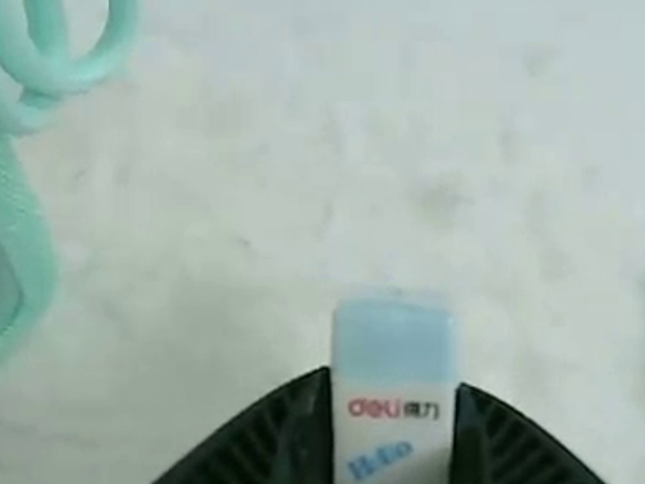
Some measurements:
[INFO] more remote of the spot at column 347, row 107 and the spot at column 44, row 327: the spot at column 347, row 107
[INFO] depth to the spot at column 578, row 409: 19 cm
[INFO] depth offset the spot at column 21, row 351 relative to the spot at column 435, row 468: 7 cm
